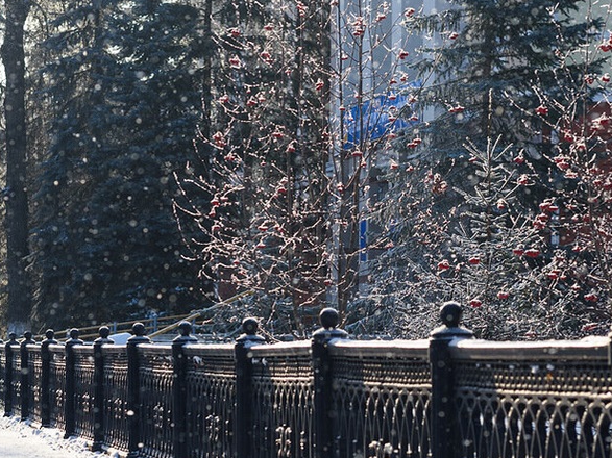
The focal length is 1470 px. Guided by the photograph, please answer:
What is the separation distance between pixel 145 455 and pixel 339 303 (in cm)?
569

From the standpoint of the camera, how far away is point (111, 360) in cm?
1598

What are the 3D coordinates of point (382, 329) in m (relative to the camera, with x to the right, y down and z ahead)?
(1.17, 1.55, 22.88)

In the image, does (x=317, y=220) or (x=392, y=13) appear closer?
(x=317, y=220)

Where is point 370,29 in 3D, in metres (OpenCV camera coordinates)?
(0.99, -3.07, 22.57)

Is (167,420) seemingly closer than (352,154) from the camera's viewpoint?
Yes

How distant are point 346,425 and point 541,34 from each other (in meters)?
16.1

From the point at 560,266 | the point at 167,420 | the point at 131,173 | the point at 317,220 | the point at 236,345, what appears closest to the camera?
the point at 236,345

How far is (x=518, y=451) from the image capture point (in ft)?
23.2

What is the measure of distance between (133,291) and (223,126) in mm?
5622

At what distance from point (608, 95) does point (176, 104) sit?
22928 millimetres

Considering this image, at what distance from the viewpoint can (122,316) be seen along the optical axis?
41034mm

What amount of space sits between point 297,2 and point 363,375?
1244 centimetres

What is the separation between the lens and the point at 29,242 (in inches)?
1719

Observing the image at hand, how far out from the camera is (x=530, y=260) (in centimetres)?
2226

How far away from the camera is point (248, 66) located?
36709 millimetres

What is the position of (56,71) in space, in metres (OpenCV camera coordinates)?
(-7.41, -4.70, 43.31)

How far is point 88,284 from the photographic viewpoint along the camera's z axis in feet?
134

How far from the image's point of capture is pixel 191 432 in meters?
12.7

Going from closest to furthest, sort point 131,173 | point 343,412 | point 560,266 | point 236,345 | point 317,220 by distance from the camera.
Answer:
point 343,412, point 236,345, point 560,266, point 317,220, point 131,173

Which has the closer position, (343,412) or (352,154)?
(343,412)

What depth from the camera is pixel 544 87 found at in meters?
24.5

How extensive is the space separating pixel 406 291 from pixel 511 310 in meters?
1.63
